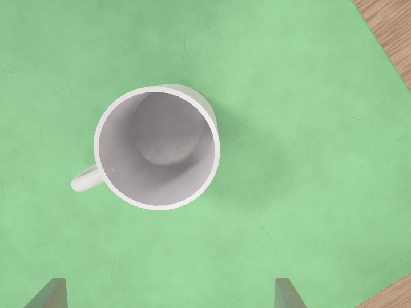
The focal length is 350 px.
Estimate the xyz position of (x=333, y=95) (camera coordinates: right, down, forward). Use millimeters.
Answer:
(107, -49, 290)

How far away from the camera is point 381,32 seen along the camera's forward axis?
89.2 centimetres

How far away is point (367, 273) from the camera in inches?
12.77

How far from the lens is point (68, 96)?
293mm

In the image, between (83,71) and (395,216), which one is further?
(395,216)

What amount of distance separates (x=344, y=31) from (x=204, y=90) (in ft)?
0.399

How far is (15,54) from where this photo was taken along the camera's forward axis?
0.287m

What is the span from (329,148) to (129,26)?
7.73 inches

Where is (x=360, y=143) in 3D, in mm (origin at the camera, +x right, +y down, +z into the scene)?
(133, -9, 298)

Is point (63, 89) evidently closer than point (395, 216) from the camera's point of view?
Yes

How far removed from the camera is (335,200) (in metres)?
0.310

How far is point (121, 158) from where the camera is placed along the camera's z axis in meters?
0.249

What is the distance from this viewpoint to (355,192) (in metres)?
0.308

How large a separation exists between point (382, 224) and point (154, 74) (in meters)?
0.241

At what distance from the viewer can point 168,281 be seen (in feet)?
1.079

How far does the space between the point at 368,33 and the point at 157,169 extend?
20.4 cm

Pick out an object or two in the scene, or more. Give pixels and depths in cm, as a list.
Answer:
- mug [155, 148]: 29.8 cm
